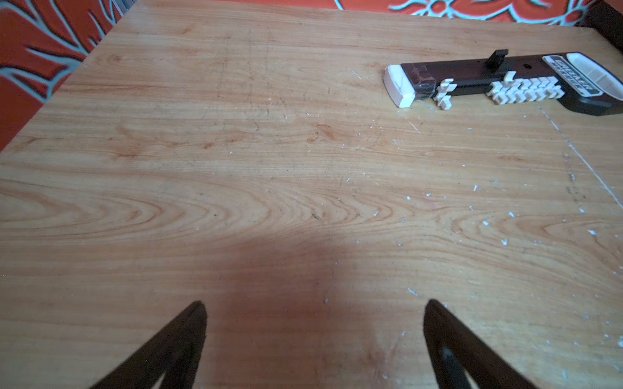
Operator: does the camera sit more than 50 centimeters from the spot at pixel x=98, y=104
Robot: No.
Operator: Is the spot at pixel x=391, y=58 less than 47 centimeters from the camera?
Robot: Yes.
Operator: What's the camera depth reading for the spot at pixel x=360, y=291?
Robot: Around 15.1 centimeters.
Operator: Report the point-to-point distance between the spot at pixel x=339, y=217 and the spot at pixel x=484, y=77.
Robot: Around 23.3 centimeters.
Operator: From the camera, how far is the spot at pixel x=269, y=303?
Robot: Around 14.5 centimeters.
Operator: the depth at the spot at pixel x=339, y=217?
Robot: Around 17.6 centimeters.
